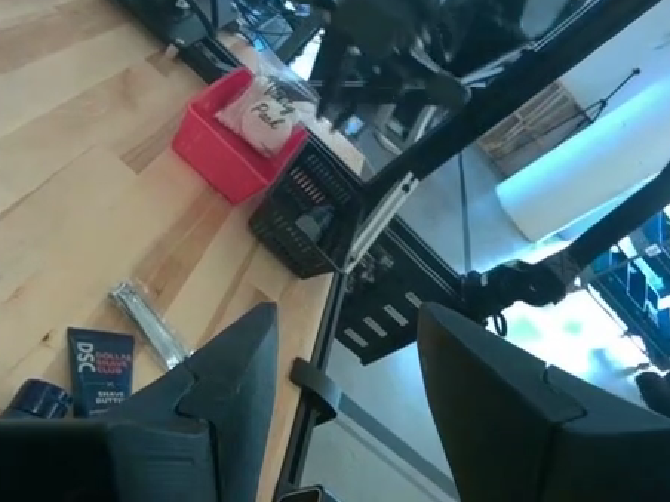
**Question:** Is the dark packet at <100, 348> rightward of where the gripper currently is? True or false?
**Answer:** False

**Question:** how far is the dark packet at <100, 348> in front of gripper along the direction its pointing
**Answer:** About 178 millimetres

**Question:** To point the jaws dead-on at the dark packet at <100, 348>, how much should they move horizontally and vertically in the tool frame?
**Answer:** 153 millimetres to the left, then 121 millimetres down

